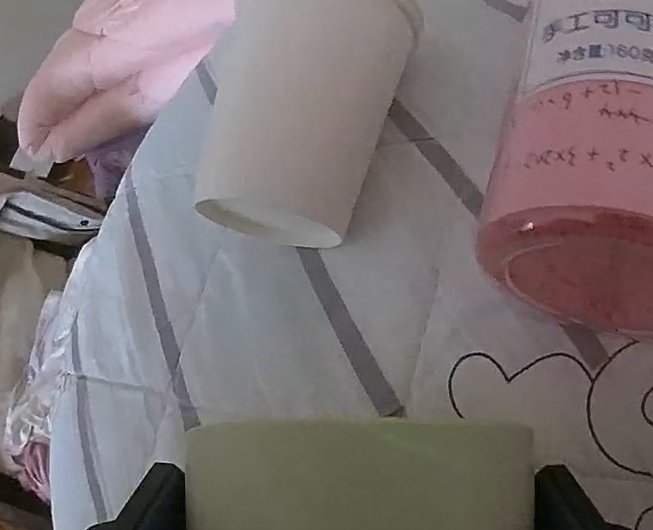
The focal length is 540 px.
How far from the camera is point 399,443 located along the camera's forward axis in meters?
0.079

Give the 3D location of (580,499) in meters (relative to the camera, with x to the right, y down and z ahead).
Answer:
(0.046, 0.042, 0.083)

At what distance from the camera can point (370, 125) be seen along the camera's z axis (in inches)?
6.97

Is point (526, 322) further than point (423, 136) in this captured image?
No

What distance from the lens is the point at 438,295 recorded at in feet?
0.535

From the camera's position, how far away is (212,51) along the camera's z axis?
0.305 m

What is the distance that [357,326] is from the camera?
173 mm

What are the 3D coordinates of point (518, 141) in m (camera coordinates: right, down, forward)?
(0.041, -0.028, 0.110)

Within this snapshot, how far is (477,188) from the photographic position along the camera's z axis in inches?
6.80

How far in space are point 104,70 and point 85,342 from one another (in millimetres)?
798

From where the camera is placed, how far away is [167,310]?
0.724 ft

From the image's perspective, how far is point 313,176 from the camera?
6.38 inches

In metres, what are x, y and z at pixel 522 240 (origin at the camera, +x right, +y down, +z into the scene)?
(0.040, -0.006, 0.106)

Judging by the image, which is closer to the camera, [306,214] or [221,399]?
[306,214]

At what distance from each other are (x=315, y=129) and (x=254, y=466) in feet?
0.359

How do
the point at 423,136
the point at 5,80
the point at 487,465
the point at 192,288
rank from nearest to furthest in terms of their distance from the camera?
1. the point at 487,465
2. the point at 423,136
3. the point at 192,288
4. the point at 5,80

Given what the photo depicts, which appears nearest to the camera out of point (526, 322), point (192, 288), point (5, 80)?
point (526, 322)

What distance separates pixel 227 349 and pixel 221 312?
1.7cm

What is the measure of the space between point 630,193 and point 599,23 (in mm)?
46

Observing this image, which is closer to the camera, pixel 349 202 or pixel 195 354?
pixel 349 202

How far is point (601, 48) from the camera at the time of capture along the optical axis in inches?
3.90

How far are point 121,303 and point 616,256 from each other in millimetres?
210

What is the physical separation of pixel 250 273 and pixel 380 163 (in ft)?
0.212
